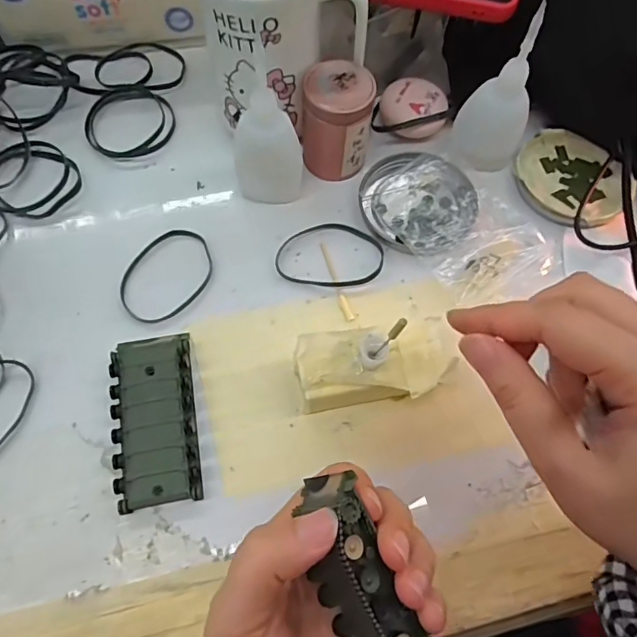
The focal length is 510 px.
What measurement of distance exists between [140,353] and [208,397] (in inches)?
1.85

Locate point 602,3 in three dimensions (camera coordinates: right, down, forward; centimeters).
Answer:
(18.9, -21.0, 33.9)

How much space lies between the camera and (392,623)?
183 millimetres

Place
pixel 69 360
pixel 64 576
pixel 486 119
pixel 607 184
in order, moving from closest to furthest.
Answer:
pixel 64 576 → pixel 69 360 → pixel 486 119 → pixel 607 184

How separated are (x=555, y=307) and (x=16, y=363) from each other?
0.289m

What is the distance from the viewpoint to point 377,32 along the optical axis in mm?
346

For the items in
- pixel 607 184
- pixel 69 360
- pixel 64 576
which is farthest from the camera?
pixel 607 184

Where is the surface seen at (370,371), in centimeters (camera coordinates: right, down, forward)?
(2.8, 2.8, 27.4)

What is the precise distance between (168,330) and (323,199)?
0.138 m

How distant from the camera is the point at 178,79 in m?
0.394

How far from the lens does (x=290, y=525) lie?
0.183 metres

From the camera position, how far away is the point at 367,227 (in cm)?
34.5

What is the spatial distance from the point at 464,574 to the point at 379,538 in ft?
0.362

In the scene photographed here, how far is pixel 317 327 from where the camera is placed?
12.49 inches

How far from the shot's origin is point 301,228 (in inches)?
13.62

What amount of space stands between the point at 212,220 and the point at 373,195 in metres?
0.112

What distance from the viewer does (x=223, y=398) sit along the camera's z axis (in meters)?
0.298

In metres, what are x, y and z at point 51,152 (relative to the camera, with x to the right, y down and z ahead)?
(-0.186, -0.116, 0.357)

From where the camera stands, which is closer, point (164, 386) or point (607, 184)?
point (164, 386)

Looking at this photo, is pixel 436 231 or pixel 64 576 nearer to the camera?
pixel 64 576

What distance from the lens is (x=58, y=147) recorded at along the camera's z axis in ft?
1.177

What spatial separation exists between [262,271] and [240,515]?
0.481 ft

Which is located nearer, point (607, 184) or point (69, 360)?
point (69, 360)
